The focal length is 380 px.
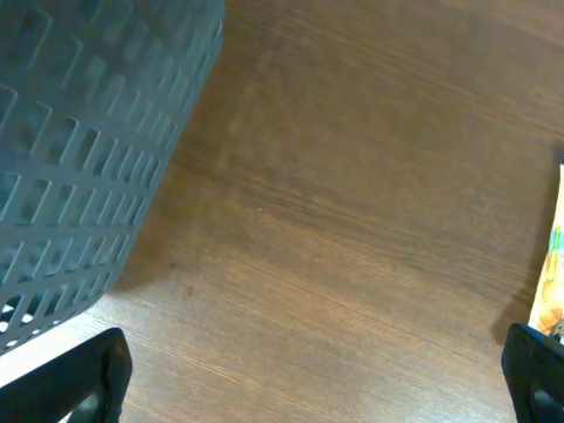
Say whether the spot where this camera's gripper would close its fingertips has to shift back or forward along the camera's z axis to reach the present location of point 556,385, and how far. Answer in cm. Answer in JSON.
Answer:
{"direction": "back", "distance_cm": 2.5}

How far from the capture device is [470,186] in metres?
0.373

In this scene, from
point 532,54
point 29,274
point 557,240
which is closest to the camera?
point 29,274

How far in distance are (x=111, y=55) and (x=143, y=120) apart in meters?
0.081

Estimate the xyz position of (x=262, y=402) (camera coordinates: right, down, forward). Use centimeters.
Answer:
(-1.9, 18.9, 38.0)

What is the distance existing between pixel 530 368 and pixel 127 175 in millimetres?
299

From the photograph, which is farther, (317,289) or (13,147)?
(317,289)

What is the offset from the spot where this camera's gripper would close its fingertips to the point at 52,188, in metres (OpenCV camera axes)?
(-0.136, -0.047, 0.131)

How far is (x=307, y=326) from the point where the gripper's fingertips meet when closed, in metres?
0.297

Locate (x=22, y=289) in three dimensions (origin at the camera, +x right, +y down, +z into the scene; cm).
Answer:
(-15.3, 4.7, 24.1)

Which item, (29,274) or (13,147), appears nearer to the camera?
(13,147)

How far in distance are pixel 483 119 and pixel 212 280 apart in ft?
1.064

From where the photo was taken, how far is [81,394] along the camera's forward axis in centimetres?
8.1

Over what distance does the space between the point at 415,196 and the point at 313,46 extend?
0.628ft

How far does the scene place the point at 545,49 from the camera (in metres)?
0.374

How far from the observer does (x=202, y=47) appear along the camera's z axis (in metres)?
0.347

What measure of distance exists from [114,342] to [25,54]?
0.450ft

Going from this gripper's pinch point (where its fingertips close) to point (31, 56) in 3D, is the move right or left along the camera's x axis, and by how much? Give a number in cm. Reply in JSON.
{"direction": "left", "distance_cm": 11.3}

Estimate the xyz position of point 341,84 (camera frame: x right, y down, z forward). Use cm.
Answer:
(6.3, -13.4, 39.6)

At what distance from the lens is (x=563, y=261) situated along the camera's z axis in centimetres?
34.4

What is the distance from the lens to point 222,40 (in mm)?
399

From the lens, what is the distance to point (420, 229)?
1.231 feet

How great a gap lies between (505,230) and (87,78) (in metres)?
0.374

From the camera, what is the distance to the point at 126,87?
25.4 centimetres

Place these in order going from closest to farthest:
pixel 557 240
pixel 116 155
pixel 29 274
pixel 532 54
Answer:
pixel 29 274
pixel 116 155
pixel 557 240
pixel 532 54

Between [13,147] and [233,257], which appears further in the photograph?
[233,257]

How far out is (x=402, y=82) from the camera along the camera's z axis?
0.389 metres
